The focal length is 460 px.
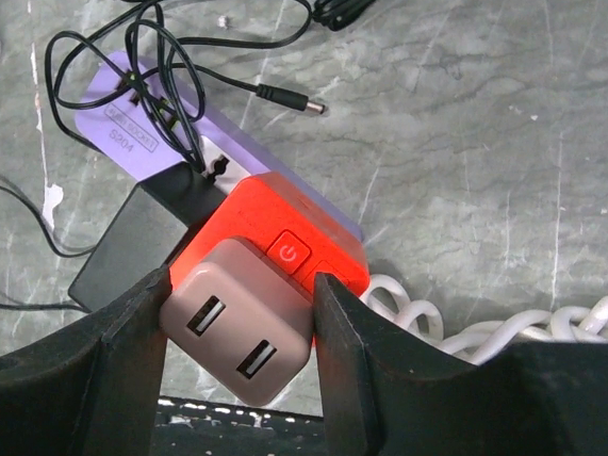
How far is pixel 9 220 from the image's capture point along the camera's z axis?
0.279 metres

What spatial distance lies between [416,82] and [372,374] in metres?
0.191

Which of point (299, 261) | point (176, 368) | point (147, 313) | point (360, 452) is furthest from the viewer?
point (176, 368)

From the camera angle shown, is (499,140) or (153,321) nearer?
(153,321)

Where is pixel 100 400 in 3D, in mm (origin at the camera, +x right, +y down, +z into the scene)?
(-35, 30, 77)

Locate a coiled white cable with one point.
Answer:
(485,331)

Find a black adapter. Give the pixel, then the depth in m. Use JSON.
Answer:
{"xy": [133, 246], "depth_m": 0.193}

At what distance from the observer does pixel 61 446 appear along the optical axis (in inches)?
2.46

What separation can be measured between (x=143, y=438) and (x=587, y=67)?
23.7cm

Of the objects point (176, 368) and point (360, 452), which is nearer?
point (360, 452)

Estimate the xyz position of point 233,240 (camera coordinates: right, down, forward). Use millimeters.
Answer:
(-21, 4, 133)

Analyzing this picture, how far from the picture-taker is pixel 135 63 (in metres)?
0.222

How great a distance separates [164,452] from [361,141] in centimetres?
23.6

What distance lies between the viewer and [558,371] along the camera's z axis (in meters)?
0.035

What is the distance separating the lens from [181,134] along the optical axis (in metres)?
0.224

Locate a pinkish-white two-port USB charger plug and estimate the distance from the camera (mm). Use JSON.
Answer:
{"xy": [237, 326], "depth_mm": 119}

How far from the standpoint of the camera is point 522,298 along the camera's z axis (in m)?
0.248

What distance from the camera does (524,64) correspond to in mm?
223

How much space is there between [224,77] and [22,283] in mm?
190

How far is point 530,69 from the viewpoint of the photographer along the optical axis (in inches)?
8.81

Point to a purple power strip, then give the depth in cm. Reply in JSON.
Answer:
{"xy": [122, 118], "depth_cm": 22.6}
